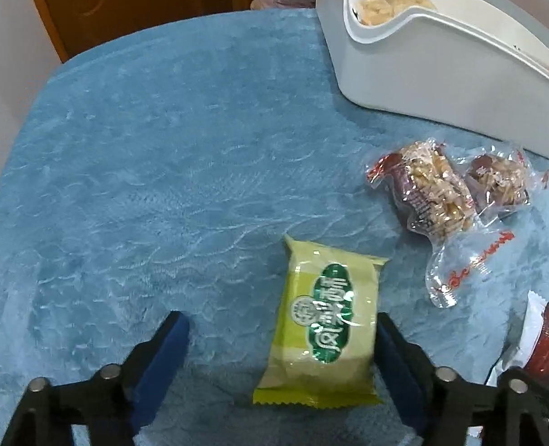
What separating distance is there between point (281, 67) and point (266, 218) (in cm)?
12.8

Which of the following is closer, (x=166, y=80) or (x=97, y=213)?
(x=97, y=213)

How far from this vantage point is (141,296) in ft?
0.352

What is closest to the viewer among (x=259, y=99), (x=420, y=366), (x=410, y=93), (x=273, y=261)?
(x=420, y=366)

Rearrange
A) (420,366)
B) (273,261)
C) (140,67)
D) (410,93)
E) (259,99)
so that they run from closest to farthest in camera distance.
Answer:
(420,366) → (273,261) → (410,93) → (259,99) → (140,67)

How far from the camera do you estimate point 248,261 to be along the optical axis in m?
0.116

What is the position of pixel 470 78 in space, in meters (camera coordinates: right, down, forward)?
(0.112, -0.086, 0.115)

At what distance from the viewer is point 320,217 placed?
4.95 inches

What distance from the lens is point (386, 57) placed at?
0.388ft

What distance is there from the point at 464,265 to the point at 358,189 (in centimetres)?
6.3

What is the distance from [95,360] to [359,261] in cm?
12.0

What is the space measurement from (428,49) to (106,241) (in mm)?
189

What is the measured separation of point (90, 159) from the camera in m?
0.144

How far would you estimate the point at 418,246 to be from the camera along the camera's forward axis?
120mm

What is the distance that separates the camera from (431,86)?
0.130 m

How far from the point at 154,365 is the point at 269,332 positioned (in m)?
0.047

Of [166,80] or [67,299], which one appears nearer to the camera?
[67,299]

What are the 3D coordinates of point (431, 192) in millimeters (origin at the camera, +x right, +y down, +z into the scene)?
(66, -14, 103)

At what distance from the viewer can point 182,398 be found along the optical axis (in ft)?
0.291

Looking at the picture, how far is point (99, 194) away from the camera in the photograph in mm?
131

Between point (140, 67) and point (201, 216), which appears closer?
point (201, 216)

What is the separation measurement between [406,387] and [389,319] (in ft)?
0.102

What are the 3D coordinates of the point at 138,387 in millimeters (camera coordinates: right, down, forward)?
(-38, 45, 61)
